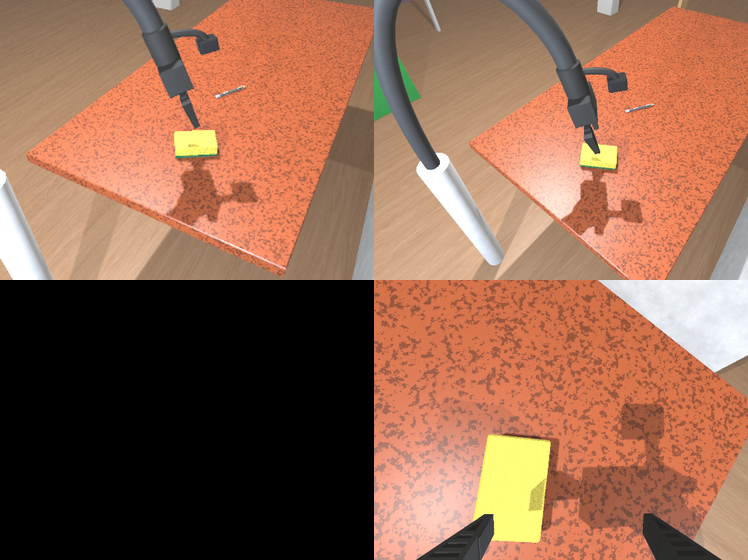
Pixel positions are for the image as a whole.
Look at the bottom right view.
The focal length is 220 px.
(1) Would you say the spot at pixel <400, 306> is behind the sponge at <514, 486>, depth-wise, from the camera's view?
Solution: Yes
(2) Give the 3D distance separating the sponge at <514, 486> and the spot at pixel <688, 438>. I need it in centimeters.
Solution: 22.9 centimeters
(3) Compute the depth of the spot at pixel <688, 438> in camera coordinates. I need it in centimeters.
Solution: 28.6 centimeters
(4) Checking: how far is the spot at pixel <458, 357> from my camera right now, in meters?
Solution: 0.276 meters
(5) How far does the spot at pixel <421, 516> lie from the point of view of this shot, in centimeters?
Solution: 23.7 centimeters
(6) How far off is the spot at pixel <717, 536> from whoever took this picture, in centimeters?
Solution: 102.0 centimeters
